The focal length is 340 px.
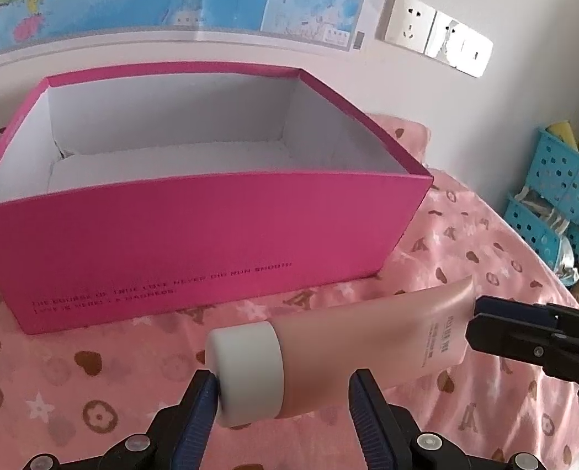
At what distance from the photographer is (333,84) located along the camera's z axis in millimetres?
454

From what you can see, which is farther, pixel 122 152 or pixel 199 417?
pixel 122 152

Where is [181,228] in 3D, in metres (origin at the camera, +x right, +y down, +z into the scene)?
(-0.057, -0.004, 0.175)

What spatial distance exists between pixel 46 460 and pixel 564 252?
3.450 feet

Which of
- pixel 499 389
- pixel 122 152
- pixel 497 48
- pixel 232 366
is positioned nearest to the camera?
pixel 232 366

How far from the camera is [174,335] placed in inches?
8.02

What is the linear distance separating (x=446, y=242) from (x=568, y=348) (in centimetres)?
26.4

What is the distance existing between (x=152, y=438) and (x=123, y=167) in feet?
1.061

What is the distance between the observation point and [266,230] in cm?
20.2

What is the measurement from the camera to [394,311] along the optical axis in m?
0.147

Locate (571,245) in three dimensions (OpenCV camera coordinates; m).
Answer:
(0.923, -0.012, 0.836)

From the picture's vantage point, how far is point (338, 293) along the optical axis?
26.5 cm

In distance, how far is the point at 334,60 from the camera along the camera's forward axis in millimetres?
429

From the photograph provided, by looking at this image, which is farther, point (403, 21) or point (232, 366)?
point (403, 21)

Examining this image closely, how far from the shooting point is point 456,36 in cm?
45.2

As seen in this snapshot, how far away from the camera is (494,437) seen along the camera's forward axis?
0.179 meters

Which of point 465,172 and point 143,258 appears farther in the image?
point 465,172

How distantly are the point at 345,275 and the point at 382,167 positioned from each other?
0.316 feet

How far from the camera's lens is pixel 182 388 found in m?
0.176

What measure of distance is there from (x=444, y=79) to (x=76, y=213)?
58.6cm

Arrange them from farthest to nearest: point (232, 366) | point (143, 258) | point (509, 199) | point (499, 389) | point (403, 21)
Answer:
point (509, 199) → point (403, 21) → point (499, 389) → point (143, 258) → point (232, 366)

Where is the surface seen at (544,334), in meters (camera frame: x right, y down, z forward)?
(0.119, 0.040, 0.120)

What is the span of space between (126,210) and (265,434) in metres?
0.141
